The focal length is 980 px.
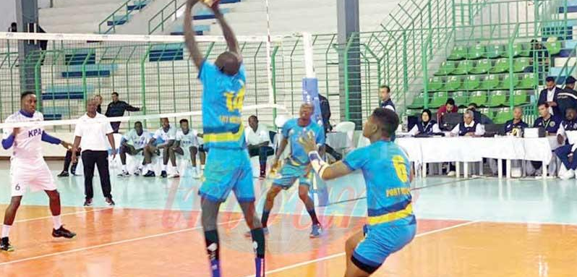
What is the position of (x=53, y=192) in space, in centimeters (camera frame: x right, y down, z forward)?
(-263, 61, 1086)

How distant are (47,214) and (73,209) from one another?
55cm

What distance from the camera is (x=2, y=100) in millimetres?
25320

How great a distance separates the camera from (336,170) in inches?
244

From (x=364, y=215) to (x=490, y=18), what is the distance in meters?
11.4

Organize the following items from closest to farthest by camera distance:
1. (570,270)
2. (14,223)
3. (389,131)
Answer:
(389,131) → (570,270) → (14,223)

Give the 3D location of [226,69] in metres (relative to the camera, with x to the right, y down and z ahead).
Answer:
(-0.44, -0.49, 6.89)

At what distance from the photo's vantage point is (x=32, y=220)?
13038mm

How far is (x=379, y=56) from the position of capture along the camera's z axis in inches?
879

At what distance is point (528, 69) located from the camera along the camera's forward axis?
20744 mm

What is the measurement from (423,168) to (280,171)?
7888mm

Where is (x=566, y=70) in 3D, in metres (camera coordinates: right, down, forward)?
(5.62, -1.38, 19.83)

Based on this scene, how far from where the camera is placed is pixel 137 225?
40.1ft

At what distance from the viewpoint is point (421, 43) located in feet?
67.0

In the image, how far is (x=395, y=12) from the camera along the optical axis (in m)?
24.2

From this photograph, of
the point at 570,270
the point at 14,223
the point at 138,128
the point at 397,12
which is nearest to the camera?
the point at 570,270

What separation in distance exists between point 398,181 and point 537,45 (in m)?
15.1

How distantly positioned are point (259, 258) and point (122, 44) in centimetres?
1828

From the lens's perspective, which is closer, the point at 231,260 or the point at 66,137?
the point at 231,260

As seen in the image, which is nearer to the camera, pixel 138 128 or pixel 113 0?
pixel 138 128

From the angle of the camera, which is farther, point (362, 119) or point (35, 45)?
point (35, 45)

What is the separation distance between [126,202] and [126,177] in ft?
16.0

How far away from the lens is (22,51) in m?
24.4
